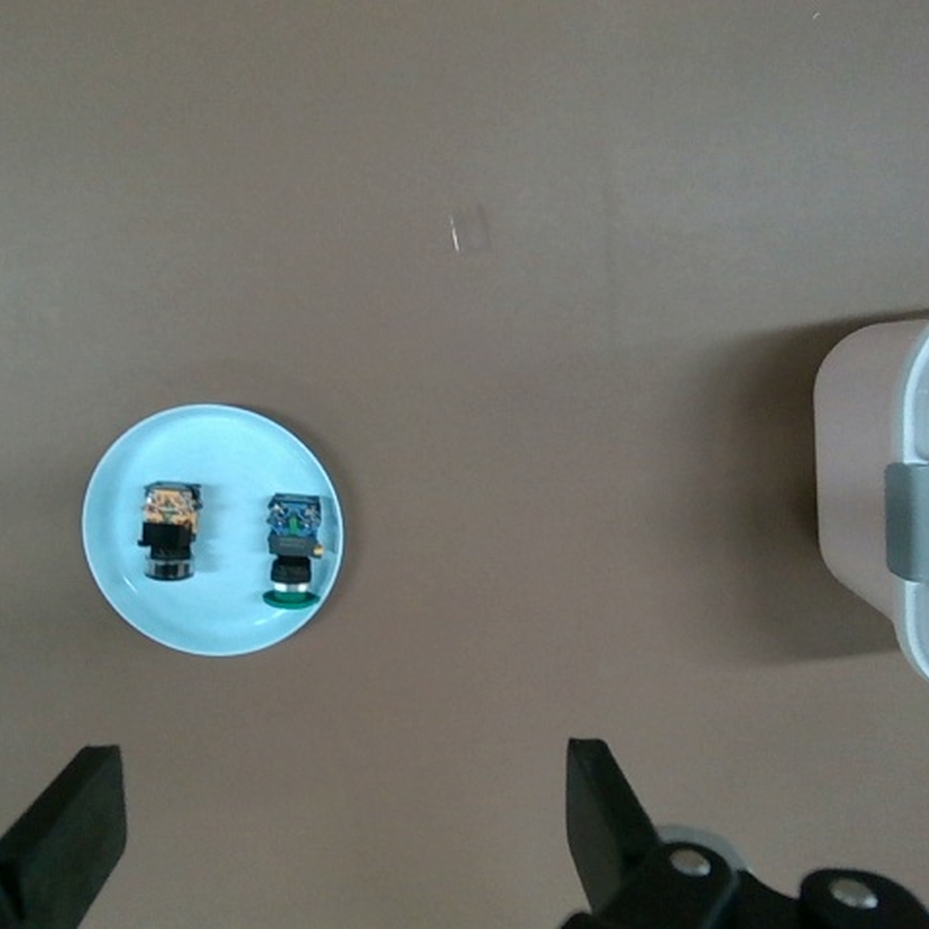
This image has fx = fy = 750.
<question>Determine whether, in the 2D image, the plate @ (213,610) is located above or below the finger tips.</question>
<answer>above</answer>
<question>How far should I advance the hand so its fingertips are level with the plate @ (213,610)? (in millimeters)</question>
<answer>386</answer>
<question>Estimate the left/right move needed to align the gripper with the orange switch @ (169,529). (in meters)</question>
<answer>left by 0.147</answer>
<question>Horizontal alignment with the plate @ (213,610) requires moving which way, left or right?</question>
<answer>left</answer>
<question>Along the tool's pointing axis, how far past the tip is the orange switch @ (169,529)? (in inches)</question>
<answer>13.8</answer>
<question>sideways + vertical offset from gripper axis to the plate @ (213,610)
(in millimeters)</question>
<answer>left by 126 and down by 74</answer>
